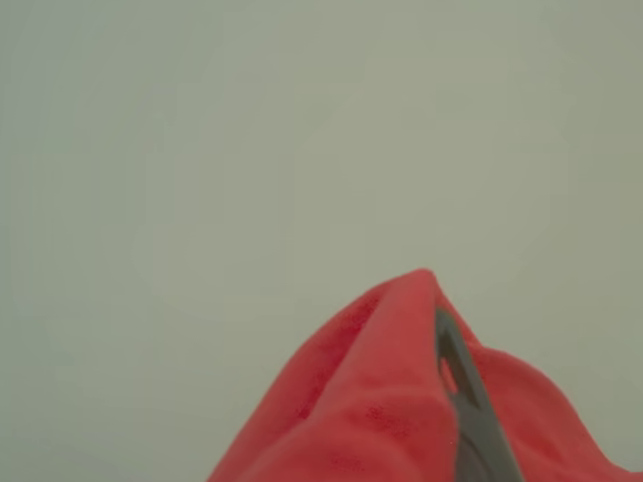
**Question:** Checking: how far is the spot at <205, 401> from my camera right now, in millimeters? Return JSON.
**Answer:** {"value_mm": 447}

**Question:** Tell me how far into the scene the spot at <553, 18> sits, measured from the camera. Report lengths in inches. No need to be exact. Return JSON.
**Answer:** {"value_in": 18}

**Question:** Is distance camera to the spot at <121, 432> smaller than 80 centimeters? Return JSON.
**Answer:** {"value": true}

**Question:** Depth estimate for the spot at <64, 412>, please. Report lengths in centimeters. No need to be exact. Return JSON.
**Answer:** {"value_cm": 42}

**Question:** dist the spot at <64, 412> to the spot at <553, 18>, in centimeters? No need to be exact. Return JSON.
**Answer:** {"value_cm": 49}

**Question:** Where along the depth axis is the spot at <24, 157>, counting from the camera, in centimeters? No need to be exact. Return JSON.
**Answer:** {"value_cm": 39}

